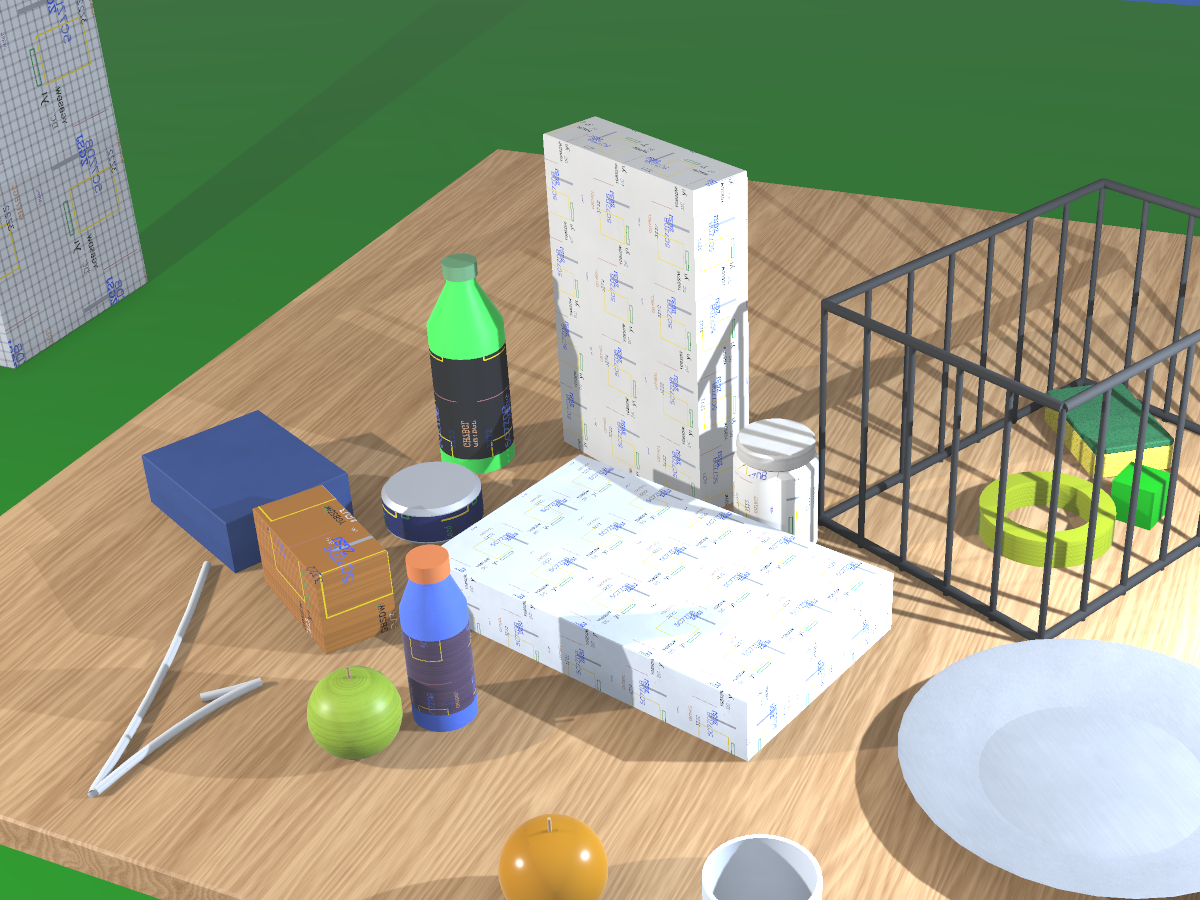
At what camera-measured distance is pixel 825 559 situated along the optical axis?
1.326m

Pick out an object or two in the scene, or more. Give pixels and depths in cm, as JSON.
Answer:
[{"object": "bottle", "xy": [470, 372], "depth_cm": 150.9}, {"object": "can", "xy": [432, 502], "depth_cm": 145.7}]

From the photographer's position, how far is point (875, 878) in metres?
1.109

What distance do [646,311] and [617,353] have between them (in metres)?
0.067

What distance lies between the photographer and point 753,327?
5.852 feet

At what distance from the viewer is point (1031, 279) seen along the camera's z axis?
1.848 m

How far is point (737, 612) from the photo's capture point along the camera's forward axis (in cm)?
127.3

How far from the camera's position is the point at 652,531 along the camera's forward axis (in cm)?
137.1

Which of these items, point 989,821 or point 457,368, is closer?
point 989,821

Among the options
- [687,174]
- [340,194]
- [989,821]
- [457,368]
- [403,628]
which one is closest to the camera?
[989,821]

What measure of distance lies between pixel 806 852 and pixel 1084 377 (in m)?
0.761

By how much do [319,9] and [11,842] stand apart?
478.3 centimetres

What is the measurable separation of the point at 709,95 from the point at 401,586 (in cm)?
353.8

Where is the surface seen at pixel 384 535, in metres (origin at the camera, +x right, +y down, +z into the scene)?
(-0.183, 0.073, 1.482)

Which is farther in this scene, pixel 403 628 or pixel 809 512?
pixel 809 512

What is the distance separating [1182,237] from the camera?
1921 millimetres

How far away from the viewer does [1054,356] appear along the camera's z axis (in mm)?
1591

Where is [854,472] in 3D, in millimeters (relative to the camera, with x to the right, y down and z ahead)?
(223, 20, 1532)
